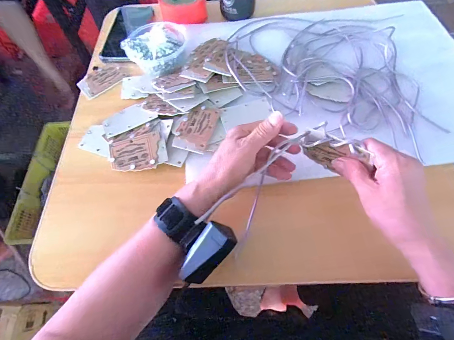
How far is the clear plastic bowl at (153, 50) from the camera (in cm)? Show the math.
Endpoints: (120, 45), (186, 45)
True span ≈ 11.7 cm
Apparent span = 186 - 120 = 66 px
Focal length ≈ 260 px
Distance = focal length * true span / apparent span = 260 * 11.7 / 66 = 46.1 cm
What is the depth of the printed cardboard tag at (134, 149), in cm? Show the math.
Endpoints: (110, 160), (158, 148)
True span ≈ 7.4 cm
Apparent span = sqrt((158 - 110)^2 + (160 - 148)^2) = 49 px
Distance = focal length * true span / apparent span = 260 * 7.4 / 49 = 39.3 cm
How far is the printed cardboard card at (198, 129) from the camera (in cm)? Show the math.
Endpoints: (204, 106), (187, 150)
True span ≈ 7.4 cm
Apparent span = sqrt((204 - 187)^2 + (150 - 106)^2) = 47 px
Distance = focal length * true span / apparent span = 260 * 7.4 / 47 = 40.9 cm
